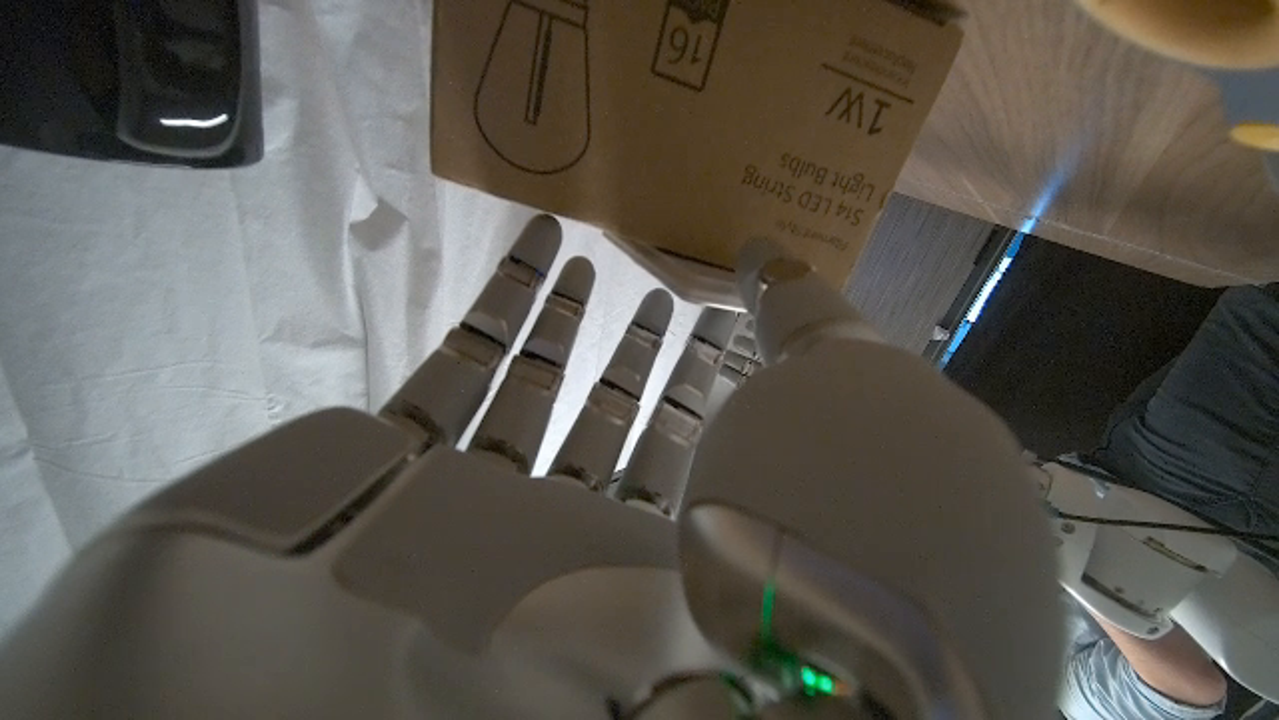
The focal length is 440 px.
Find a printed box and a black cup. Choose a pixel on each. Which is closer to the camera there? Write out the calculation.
Printed box: pixel (680, 121), depth ≈ 13.7 cm
Black cup: pixel (180, 81), depth ≈ 10.9 cm
Compare the depths: 10.9 < 13.7
Closer: black cup
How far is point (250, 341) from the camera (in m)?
0.549
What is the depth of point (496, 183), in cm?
14.0
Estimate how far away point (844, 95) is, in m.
0.137
